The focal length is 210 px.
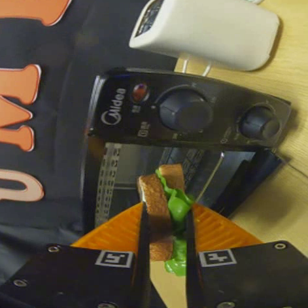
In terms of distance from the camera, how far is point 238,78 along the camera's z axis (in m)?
0.273

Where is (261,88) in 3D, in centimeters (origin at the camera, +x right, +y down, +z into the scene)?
(13.3, -9.2, 23.0)

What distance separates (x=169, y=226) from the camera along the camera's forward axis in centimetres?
13.6

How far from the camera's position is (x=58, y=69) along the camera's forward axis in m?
0.505

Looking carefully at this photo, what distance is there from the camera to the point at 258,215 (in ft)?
0.741

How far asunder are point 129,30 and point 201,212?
0.563 meters

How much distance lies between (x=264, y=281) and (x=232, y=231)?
4.9 cm

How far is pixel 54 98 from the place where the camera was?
1.825 ft

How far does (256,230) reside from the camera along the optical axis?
8.74 inches

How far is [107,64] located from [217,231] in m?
0.562

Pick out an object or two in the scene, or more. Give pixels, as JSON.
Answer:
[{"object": "cream-coloured appliance", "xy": [207, 25]}, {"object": "toaster oven", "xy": [187, 112]}, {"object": "wire rack", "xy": [194, 162]}]

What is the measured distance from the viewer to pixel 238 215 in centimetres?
25.7

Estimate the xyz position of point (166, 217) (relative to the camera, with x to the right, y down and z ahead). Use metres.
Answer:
(0.008, 0.049, 0.138)

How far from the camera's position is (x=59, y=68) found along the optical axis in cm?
50.6
